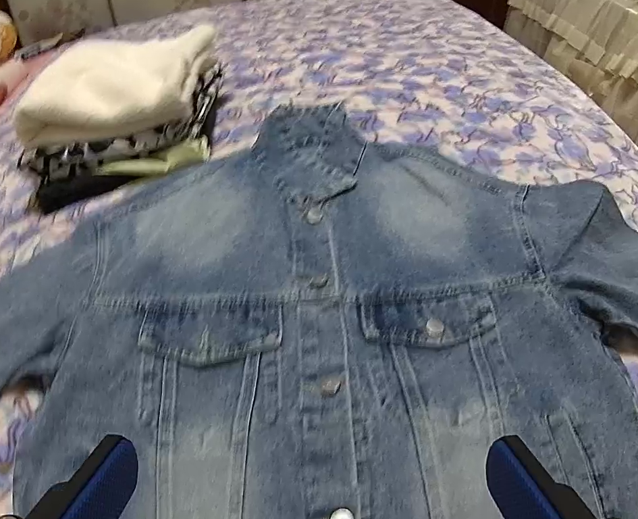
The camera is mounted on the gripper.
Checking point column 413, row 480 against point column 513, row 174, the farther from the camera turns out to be point column 513, row 174.
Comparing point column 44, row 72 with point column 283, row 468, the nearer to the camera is point column 283, row 468.
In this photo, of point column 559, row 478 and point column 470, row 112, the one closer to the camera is point column 559, row 478.
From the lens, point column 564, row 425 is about 10.7 inches away.
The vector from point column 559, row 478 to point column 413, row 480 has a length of 4.7 inches.
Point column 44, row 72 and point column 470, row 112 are 25.9 inches apart.
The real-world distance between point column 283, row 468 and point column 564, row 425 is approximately 8.8 inches.
